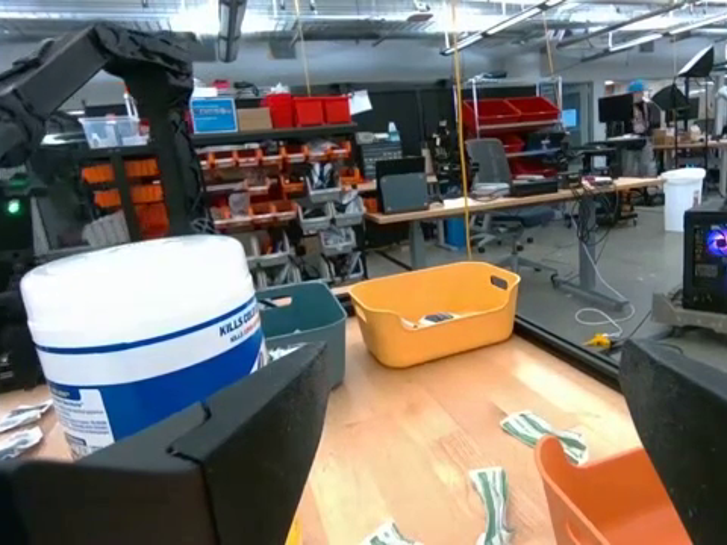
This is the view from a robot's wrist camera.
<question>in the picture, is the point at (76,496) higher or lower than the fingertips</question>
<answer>Lower</answer>
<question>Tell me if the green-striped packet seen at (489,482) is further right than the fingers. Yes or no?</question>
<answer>Yes</answer>
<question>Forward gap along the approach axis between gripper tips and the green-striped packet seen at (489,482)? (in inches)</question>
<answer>7.8</answer>
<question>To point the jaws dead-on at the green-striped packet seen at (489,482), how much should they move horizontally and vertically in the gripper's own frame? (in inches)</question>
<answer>1.5 to the right, 8.7 down</answer>
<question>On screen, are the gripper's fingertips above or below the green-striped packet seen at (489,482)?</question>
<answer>Above</answer>
